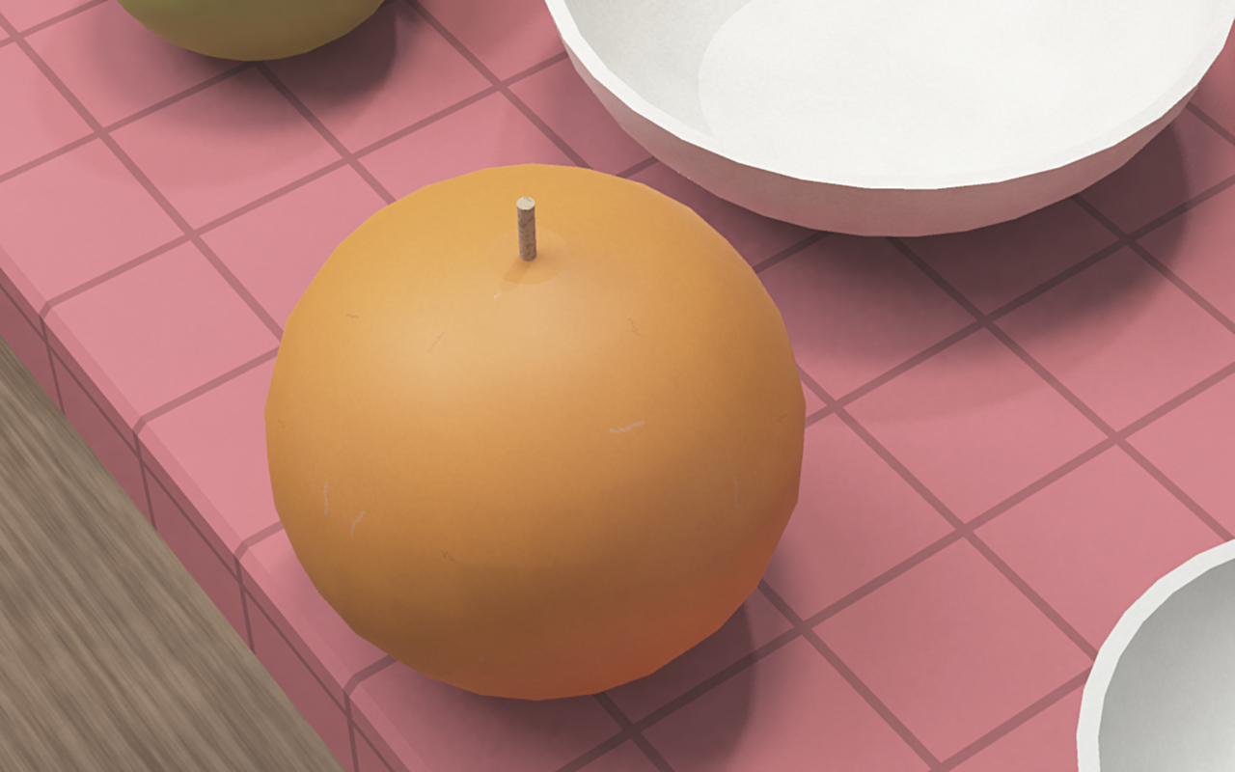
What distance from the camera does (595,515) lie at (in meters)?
0.39

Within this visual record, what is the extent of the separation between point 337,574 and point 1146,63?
0.19 m

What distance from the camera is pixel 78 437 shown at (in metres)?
1.66

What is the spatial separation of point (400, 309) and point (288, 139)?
13.7 cm

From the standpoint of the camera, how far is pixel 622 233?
40.4 centimetres

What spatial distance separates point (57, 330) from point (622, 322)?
0.14m

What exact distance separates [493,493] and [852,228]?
0.375 feet

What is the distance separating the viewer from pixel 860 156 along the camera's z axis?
0.51 meters

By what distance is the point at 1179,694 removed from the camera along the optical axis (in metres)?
0.42

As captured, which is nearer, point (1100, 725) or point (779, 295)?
point (1100, 725)

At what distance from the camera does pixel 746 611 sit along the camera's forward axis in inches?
17.72

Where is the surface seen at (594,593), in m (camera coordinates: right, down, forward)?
(-0.003, 0.029, 0.394)

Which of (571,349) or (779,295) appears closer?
(571,349)

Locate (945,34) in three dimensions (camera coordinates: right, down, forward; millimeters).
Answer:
(62, -67, 537)

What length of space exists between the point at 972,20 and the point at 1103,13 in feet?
0.08

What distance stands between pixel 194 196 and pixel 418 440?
0.14 m

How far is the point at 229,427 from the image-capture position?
47.7cm

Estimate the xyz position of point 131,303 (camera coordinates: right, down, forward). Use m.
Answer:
(-0.086, -0.015, 0.497)

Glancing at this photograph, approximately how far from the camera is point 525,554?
1.277ft

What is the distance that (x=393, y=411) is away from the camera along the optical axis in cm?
39.1
